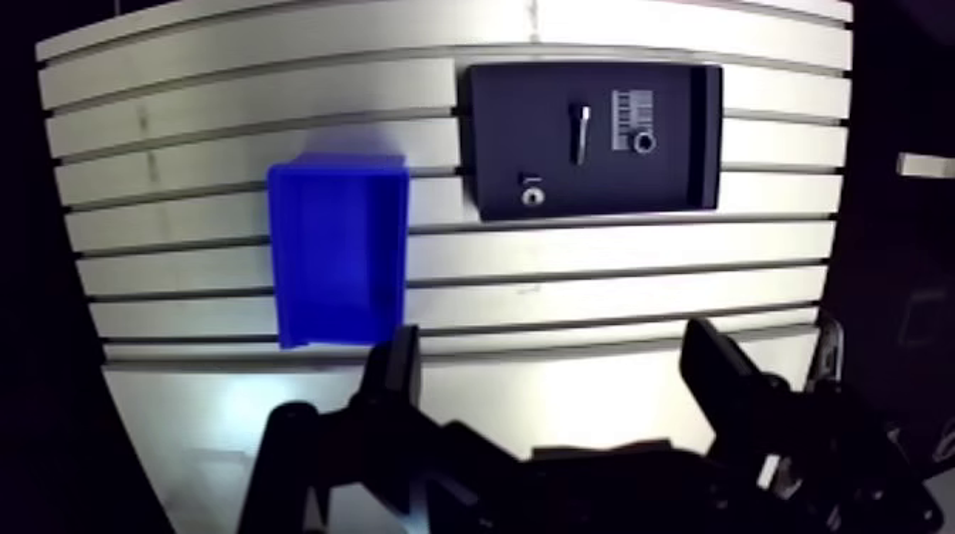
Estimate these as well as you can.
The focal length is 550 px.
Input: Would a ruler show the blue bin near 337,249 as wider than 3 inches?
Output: Yep
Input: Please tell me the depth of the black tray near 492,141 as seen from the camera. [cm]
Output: Estimated at 43.1 centimetres.
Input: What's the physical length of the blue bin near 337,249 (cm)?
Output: 17.4 centimetres end to end.
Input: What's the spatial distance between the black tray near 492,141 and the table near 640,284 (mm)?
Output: Around 195 millimetres, point to point.
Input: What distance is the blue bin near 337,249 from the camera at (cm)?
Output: I'd estimate 46.7 centimetres.
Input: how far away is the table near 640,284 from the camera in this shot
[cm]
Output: Roughly 49.2 centimetres from the viewpoint.
